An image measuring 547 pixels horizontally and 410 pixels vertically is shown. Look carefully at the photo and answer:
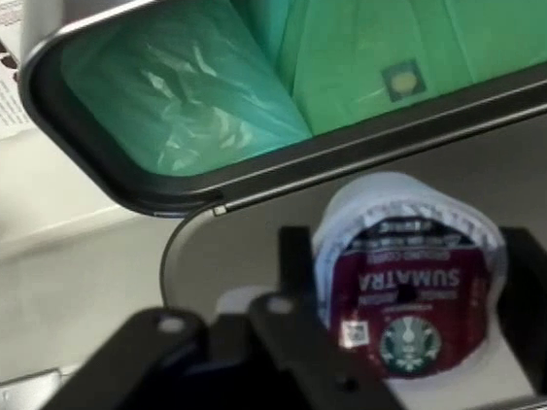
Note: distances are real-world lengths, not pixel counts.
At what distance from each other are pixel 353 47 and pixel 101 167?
12.3cm

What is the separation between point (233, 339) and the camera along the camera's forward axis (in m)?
0.123

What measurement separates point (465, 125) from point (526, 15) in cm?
5.7

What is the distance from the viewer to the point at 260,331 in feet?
0.386

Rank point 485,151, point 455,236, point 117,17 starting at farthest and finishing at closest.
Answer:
point 485,151 → point 117,17 → point 455,236

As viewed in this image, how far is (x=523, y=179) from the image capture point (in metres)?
0.277

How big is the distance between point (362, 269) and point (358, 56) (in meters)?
0.174

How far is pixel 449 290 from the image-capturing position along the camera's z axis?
161 mm

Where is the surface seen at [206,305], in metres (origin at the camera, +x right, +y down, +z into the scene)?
(-0.028, 0.042, 0.296)

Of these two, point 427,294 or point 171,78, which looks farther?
point 171,78

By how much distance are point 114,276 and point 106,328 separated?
0.036 meters

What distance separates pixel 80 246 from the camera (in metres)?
0.500

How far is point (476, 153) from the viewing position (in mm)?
284

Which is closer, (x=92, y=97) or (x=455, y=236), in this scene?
(x=455, y=236)

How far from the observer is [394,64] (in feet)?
1.005

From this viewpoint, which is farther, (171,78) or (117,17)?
(171,78)

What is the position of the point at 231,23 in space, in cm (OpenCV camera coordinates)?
(-1.8, -7.8, 30.7)

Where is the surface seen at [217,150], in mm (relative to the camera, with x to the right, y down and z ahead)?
(-24, -23, 303)

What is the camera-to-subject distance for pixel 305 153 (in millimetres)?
300

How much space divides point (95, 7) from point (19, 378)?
323mm

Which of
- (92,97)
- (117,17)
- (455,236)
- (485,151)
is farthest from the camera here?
(485,151)

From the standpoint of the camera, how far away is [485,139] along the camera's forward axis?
285 millimetres

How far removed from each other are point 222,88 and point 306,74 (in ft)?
0.135
